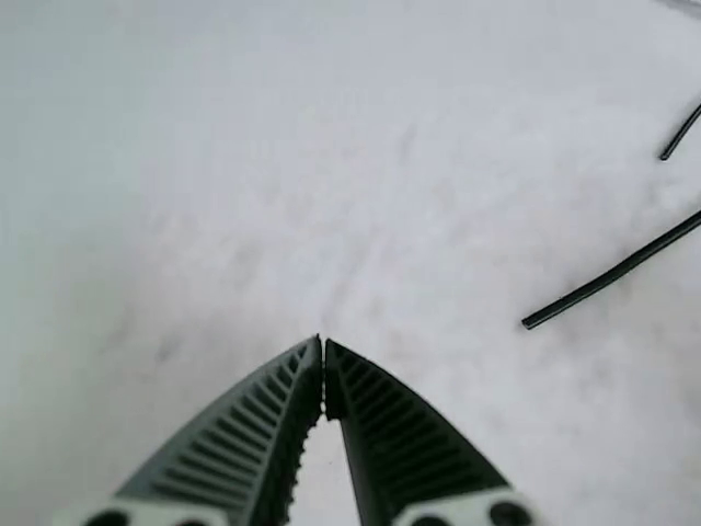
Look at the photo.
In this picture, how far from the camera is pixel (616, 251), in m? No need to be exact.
That's 0.18 metres.

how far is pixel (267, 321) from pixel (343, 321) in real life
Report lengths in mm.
It comes to 28 millimetres.

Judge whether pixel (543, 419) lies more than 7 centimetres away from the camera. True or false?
true

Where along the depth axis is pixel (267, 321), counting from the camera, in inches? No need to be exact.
I'd estimate 7 inches.

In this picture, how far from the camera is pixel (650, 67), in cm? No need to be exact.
It's 20 centimetres away.

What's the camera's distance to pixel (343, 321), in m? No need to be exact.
Roughly 0.18 metres.

